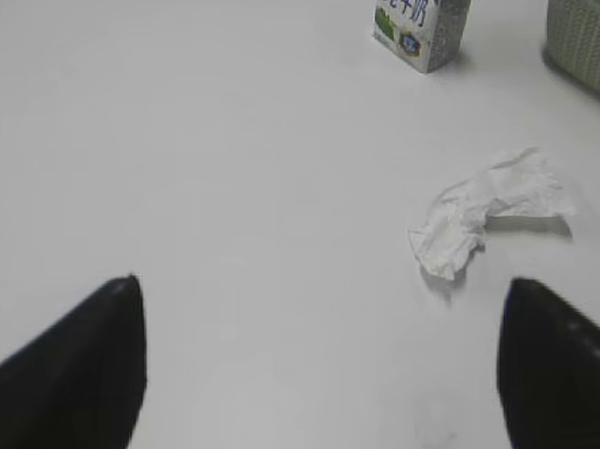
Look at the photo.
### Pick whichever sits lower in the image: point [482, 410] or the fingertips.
In the image, point [482, 410] appears lower than the fingertips.

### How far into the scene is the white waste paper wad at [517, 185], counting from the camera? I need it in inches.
The depth is 17.0 inches.

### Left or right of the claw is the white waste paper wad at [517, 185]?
I'm going with right.

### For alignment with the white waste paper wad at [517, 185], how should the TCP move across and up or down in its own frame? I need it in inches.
The gripper should go 5.1 inches to the right and 3.9 inches down.

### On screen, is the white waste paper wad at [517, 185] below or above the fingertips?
The white waste paper wad at [517, 185] appears above the fingertips in the picture.

